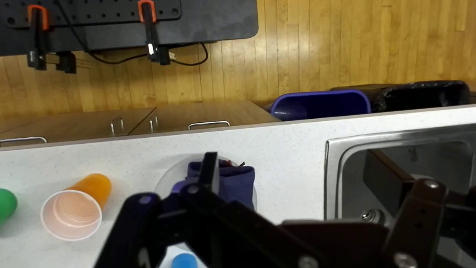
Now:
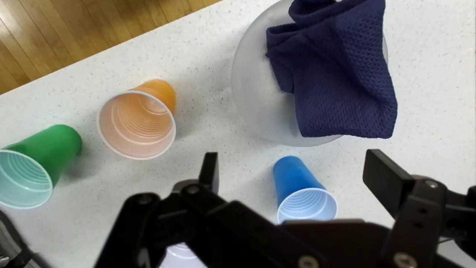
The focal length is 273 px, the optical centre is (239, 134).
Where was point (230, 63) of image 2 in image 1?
[159, 176]
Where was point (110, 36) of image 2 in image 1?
[75, 96]
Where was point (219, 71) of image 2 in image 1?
[150, 179]
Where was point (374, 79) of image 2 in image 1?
hidden
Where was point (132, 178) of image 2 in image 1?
[48, 246]
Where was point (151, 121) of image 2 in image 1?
[83, 205]
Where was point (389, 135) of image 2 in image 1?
hidden
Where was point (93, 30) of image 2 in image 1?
[61, 87]
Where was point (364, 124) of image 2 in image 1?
hidden
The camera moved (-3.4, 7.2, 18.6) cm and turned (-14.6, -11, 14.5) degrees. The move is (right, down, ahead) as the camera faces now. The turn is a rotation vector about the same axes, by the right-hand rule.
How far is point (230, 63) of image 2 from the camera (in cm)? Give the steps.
Same point in image 1: (159, 176)
Lens distortion: small
With the camera's turn undone = (159, 176) rotated by (14.6, 11, -14.5) degrees = (218, 118)
Parallax in y = 118 - 63 = 55 px
Pixels from centre = 118 - 134 = -16 px
Depth = (focal length · move down - pixels from centre · move ahead) / parallax = (273 · 7.2 - (-16) · 18.6) / 55 = (1965.6 - (-297.6)) / 55 = 2263.2 / 55 = 41.1 cm
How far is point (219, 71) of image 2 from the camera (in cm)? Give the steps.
Same point in image 1: (150, 179)
Lens distortion: small
With the camera's turn undone = (150, 179) rotated by (14.6, 11, -14.5) degrees = (211, 122)
Parallax in y = 122 - 71 = 51 px
Pixels from centre = 122 - 134 = -12 px
Depth = (focal length · move down - pixels from centre · move ahead) / parallax = (273 · 7.2 - (-12) · 18.6) / 51 = (1965.6 - (-223.2)) / 51 = 2188.8 / 51 = 42.9 cm
